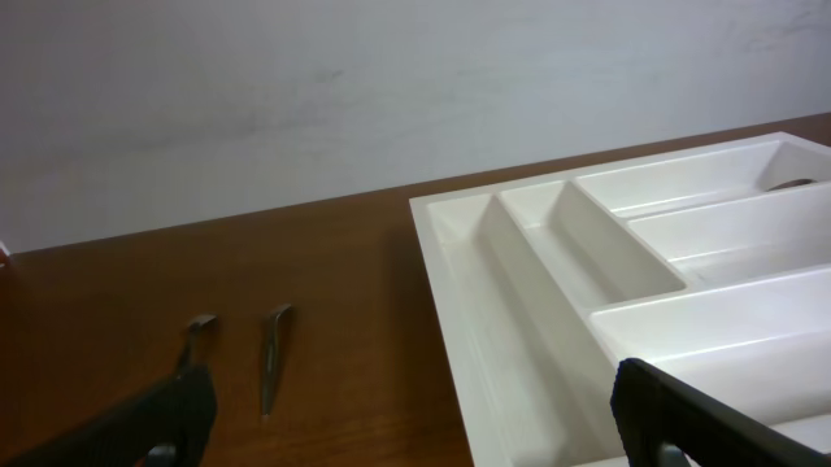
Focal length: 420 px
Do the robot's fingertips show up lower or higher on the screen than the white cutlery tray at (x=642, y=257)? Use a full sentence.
In the photo, the robot's fingertips appear lower than the white cutlery tray at (x=642, y=257).

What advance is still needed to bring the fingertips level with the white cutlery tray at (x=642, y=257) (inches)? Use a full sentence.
The forward offset of the white cutlery tray from the gripper's fingertips along the gripper's axis is 9 in.

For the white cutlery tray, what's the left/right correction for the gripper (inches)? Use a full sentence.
Centering the tool tip on the white cutlery tray calls for a sideways translation of 7 in right.

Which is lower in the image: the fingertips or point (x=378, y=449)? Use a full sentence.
Point (x=378, y=449) is lower in the image.

